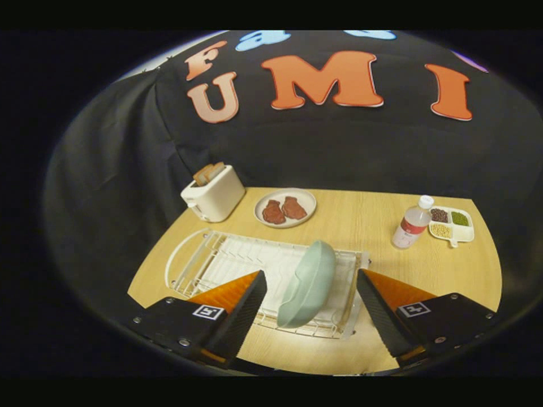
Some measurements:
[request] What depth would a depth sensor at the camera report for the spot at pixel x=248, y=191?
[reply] The distance between the lens and the spot at pixel x=248, y=191 is 72.8 centimeters.
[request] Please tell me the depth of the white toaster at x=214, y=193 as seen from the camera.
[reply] From the viewpoint of this photo, the white toaster at x=214, y=193 is 55.7 centimeters away.
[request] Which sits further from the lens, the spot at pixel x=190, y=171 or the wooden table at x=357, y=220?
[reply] Between the spot at pixel x=190, y=171 and the wooden table at x=357, y=220, the one that lies farther from the camera is the spot at pixel x=190, y=171.
